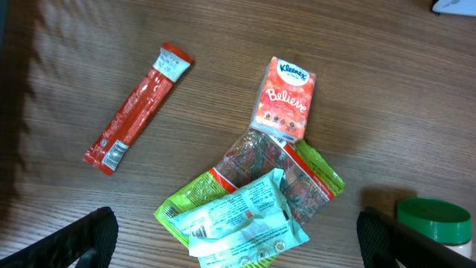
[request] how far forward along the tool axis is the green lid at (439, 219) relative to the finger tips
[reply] Approximately 11.8 centimetres.
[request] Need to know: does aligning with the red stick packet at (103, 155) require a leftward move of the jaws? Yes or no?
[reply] Yes.
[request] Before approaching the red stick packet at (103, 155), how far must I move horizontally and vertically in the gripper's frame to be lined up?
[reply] 14.2 centimetres to the left / 5.8 centimetres down.
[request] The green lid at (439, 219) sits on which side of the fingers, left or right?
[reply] Right.
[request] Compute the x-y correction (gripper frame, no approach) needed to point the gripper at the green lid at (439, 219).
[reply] 21.3 centimetres to the right / 12.0 centimetres down.
